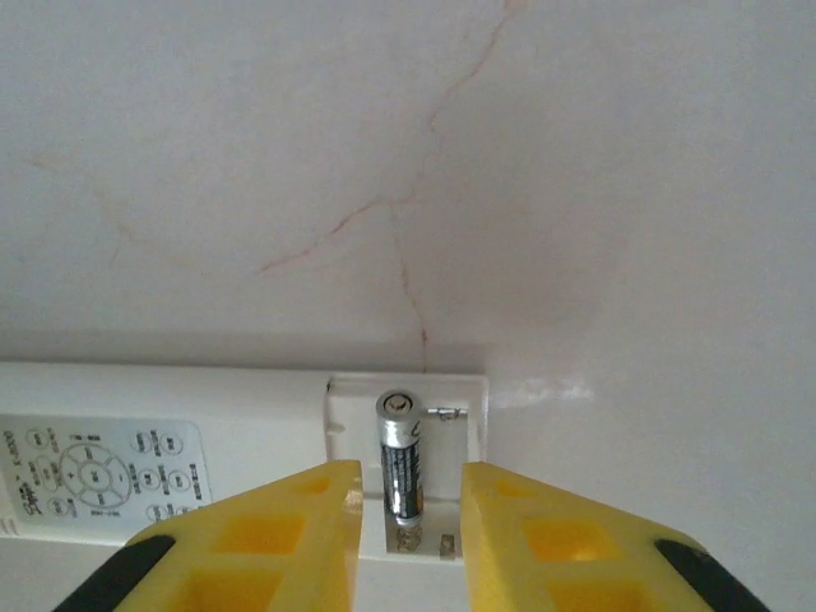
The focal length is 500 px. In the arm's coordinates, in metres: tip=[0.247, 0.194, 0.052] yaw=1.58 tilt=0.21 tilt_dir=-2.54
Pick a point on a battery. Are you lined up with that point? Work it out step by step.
Battery: at (403, 463)
Spot straight below the gripper: (424, 423)
Gap right in the picture: about -0.005 m
Gap up in the picture: about -0.011 m
Picture right, in the arm's axes = (cos(yaw), sin(yaw)) = (cos(1.58), sin(1.58)) = (-0.009, 1.000)
Picture up, in the arm's axes = (-sin(yaw), cos(yaw)) = (-1.000, -0.009)
Move = gap right * picture right + gap up * picture up = -0.005 * (-0.009, 1.000) + (-0.011) * (-1.000, -0.009) = (0.011, -0.005) m
Target = tip + move = (0.247, 0.194) + (0.011, -0.005) = (0.258, 0.189) m
Distance to move = sqrt(0.011^2 + (-0.005)^2) = 0.012 m
Lined up (within 0.02 m)? 0.012 < 0.02, so yes
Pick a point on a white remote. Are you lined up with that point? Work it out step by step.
White remote: at (228, 416)
Spot straight below the gripper: (424, 423)
Gap right in the picture: about -0.048 m
Gap up in the picture: about -0.002 m
Picture right, in the arm's axes = (cos(yaw), sin(yaw)) = (cos(1.58), sin(1.58)) = (-0.009, 1.000)
Picture up, in the arm's axes = (-sin(yaw), cos(yaw)) = (-1.000, -0.009)
Move = gap right * picture right + gap up * picture up = -0.048 * (-0.009, 1.000) + (-0.002) * (-1.000, -0.009) = (0.002, -0.048) m
Target = tip + move = (0.247, 0.194) + (0.002, -0.048) = (0.249, 0.146) m
Distance to move = sqrt(0.002^2 + (-0.048)^2) = 0.048 m
Lined up (within 0.02 m)? 0.048 >= 0.02, so no
